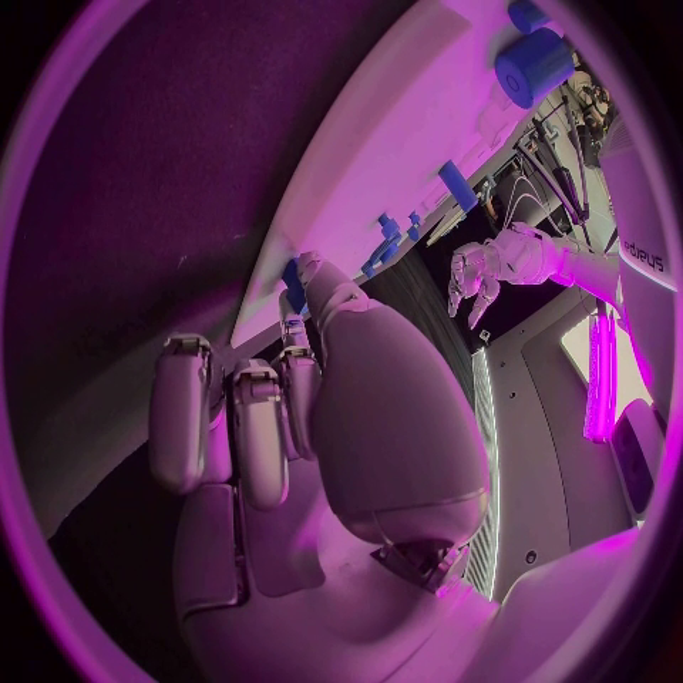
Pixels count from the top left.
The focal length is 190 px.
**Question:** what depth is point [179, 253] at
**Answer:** Point [179, 253] sits about 6.1 cm away.

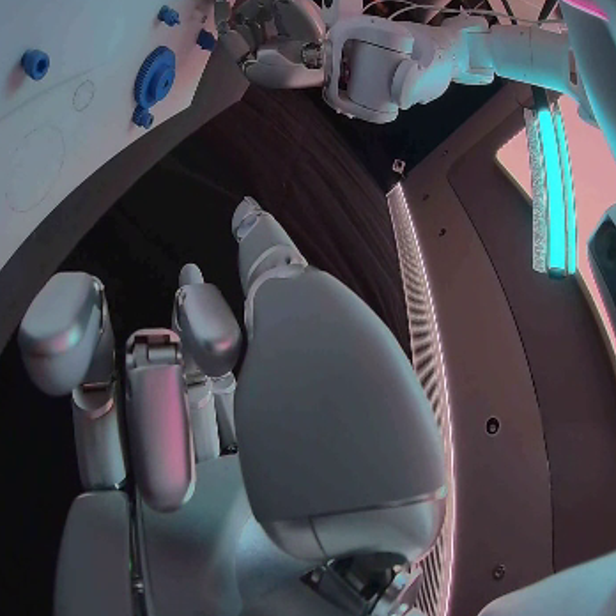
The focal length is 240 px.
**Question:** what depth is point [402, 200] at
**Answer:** Point [402, 200] sits about 282.3 cm away.

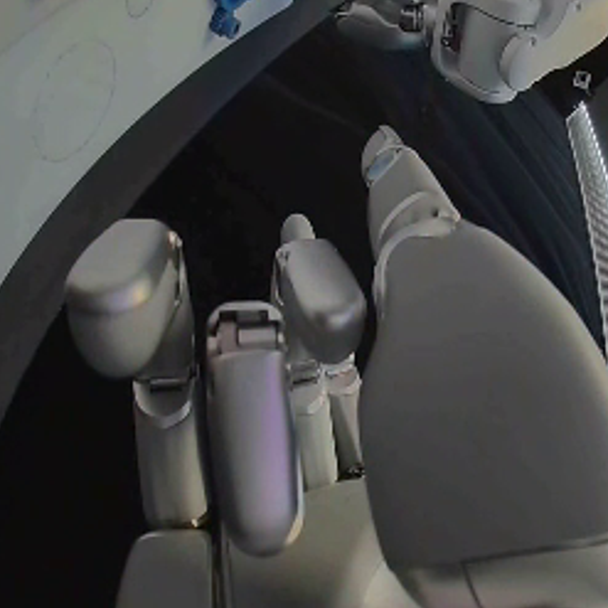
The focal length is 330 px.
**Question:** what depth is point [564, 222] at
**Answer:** Point [564, 222] sits about 134.5 cm away.

